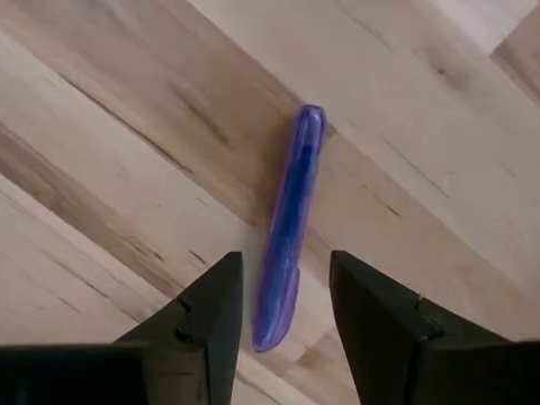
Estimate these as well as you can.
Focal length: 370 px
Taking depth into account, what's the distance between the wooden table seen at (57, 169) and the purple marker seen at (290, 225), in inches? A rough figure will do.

roughly 3 inches

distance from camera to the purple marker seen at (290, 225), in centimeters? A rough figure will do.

roughly 12 centimeters

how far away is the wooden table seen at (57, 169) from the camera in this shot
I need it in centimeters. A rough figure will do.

roughly 13 centimeters

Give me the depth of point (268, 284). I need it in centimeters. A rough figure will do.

roughly 13 centimeters

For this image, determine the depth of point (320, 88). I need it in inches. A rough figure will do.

roughly 5 inches

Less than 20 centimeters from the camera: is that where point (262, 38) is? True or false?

true

